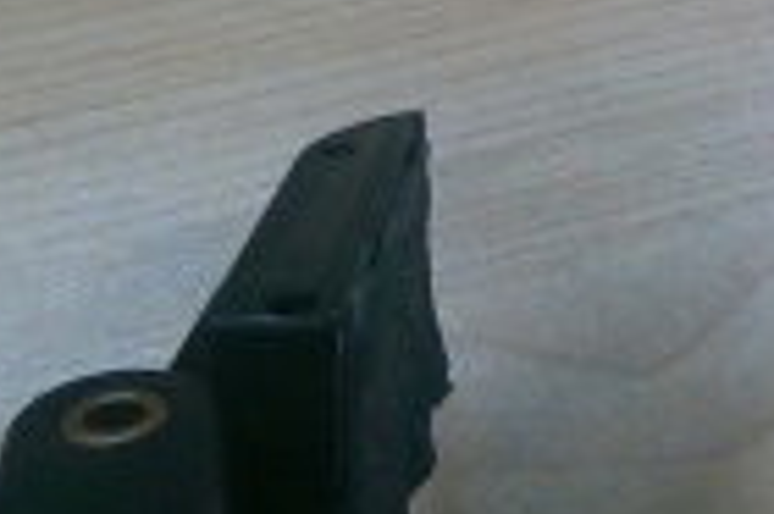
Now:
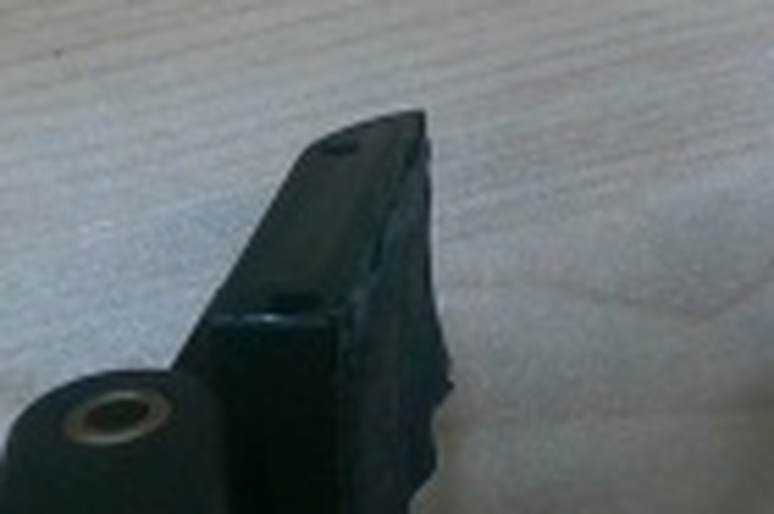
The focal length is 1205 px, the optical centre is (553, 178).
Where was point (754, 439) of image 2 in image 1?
[688, 491]
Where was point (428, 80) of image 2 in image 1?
hidden
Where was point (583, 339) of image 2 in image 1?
[527, 396]
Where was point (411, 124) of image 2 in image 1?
on the gripper
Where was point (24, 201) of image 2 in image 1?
out of view
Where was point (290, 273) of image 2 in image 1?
on the gripper
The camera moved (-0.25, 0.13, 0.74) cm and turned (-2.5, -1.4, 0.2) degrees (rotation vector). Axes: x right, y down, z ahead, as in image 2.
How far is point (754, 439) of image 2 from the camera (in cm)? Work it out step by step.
In image 1: (688, 491)
Lens distortion: small
With the camera's turn undone = (688, 491) rotated by (2.5, 1.4, -0.2) degrees = (717, 436)
Disparity in x = 717 - 754 = -37 px
Pixels from centre = 717 - 553 = 164 px
Depth = (focal length × move right - pixels from centre × move ahead) / disparity = (1205 × (-0.25) - 164 × 0.74) / (-37) = (-301.25 - 121.36) / (-37) = -422.61 / (-37) = 11.4 cm
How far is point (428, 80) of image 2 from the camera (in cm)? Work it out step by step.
In image 1: hidden, so can't triangulate
Estimated depth ≈ 13.0 cm
